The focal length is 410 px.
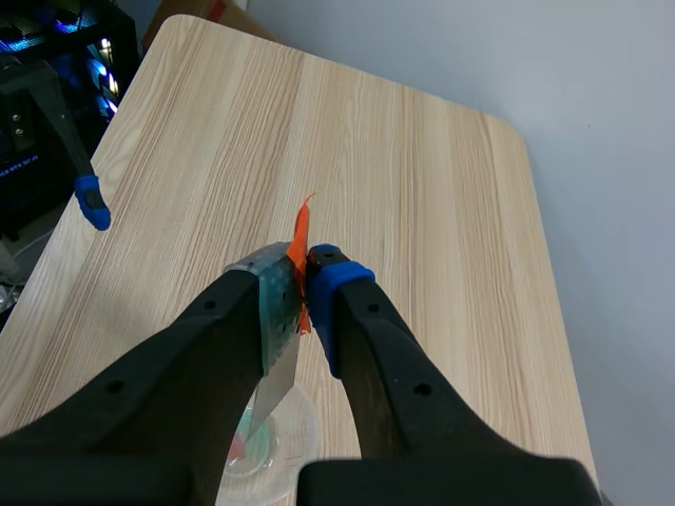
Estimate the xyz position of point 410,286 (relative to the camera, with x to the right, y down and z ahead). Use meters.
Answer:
(0.080, 0.043, 0.495)

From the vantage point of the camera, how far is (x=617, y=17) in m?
0.562

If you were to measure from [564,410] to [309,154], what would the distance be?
44.2cm

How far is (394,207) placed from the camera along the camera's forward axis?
1.796 feet

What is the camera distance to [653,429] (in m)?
0.903

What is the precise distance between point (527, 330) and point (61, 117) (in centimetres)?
51.5

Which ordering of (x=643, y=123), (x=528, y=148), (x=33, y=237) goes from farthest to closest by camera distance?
(x=33, y=237)
(x=528, y=148)
(x=643, y=123)

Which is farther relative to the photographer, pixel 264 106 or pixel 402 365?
pixel 264 106

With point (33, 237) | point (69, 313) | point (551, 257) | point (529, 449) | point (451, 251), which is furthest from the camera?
point (33, 237)

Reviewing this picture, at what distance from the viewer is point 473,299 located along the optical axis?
514 millimetres

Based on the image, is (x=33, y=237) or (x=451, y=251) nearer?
(x=451, y=251)

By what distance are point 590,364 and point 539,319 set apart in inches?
20.53

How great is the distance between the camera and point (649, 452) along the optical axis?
0.948m

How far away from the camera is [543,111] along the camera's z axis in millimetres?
689

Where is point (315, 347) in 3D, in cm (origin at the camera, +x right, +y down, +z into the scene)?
(-2.9, 9.9, 42.3)

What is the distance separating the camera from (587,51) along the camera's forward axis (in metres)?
0.603

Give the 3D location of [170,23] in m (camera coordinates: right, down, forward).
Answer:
(-0.249, -0.326, 0.585)

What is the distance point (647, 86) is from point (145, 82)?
690 mm

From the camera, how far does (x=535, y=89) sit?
26.67 inches

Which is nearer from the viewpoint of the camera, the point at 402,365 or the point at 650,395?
the point at 402,365

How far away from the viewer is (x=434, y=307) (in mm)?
491

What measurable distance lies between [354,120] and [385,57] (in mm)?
306

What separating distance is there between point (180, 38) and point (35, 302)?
1.345 ft
